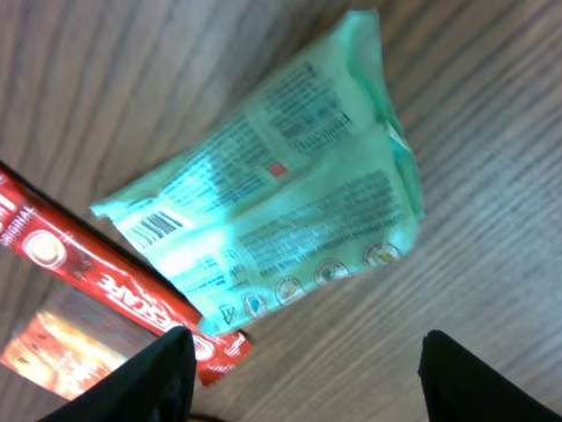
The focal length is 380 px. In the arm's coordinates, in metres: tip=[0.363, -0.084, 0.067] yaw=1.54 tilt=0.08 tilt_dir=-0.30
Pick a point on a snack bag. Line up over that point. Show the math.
Snack bag: pixel (280, 210)
Where the gripper would land: (314, 251)
Error right in the picture ~ -0.012 m
Error up in the picture ~ 0.013 m
Picture right, in the arm's axes = (cos(yaw), sin(yaw)) = (cos(1.54), sin(1.54)) = (0.031, 1.000)
Picture up, in the arm's axes = (-sin(yaw), cos(yaw)) = (-1.000, 0.031)
Move = error right * picture right + error up * picture up = -0.012 * (0.031, 1.000) + 0.013 * (-1.000, 0.031) = (-0.013, -0.012) m
New position = tip + move = (0.363, -0.084) + (-0.013, -0.012) = (0.350, -0.096) m
Distance to move = sqrt((-0.013)**2 + (-0.012)**2) = 0.018 m
Lined up already (within 0.02 m)? 0.018 < 0.02, so yes
